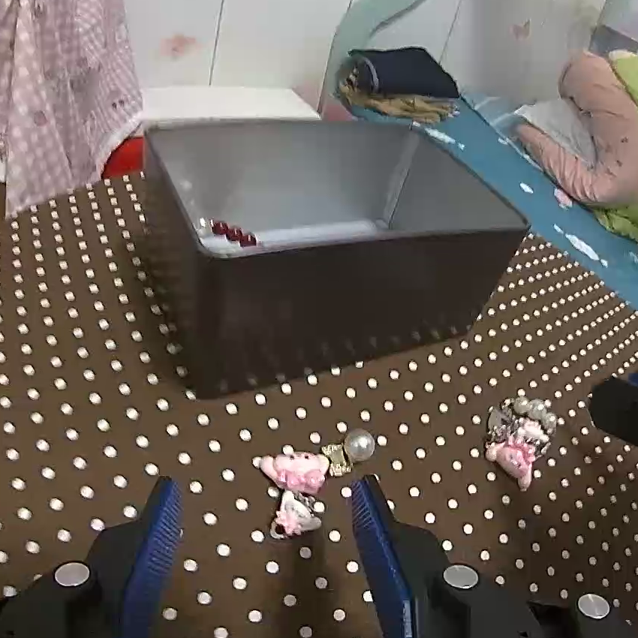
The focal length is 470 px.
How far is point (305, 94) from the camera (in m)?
1.381
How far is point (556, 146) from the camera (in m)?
1.146
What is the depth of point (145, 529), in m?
0.089
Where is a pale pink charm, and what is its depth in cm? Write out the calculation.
Position in the image: (303, 470)
Opposite edges: (259, 465), (325, 475)
Span in the image = √((325 - 259)² + (475 - 465)²) = 67 px
Actual span ≈ 2.3 cm
Distance = focal length · actual span / span in the image = 470 · 2.3 / 67 = 16.1 cm
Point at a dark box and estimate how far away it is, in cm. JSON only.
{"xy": [382, 249], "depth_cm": 14.4}
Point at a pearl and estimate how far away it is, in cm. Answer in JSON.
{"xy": [357, 443], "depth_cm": 16.4}
